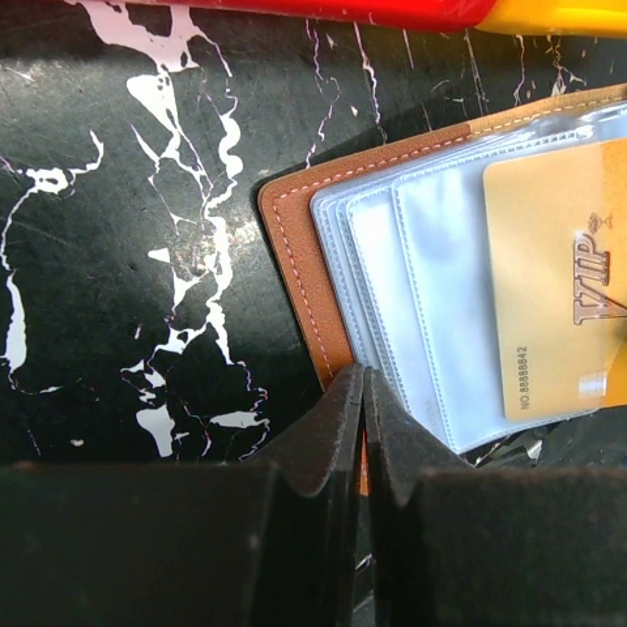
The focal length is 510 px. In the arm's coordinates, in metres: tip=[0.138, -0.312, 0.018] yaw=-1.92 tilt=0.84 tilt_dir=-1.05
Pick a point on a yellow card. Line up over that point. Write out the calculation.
Yellow card: pixel (593, 222)
Spot straight below the gripper: (349, 373)
Error right in the picture ≈ 0.044 m
Error up in the picture ≈ 0.046 m
Picture right, in the arm's axes = (cos(yaw), sin(yaw)) = (cos(-1.92), sin(-1.92)) = (-0.342, -0.940)
Picture up, in the arm's axes = (-sin(yaw), cos(yaw)) = (0.940, -0.342)
Move = error right · picture right + error up · picture up = 0.044 · (-0.342, -0.940) + 0.046 · (0.940, -0.342) = (0.028, -0.057) m
Goal = tip + move = (0.138, -0.312) + (0.028, -0.057) = (0.166, -0.369) m
Length of the move = √(0.028² + (-0.057)²) = 0.064 m
Already lined up (within 0.02 m)? 0.064 ≥ 0.02, so no
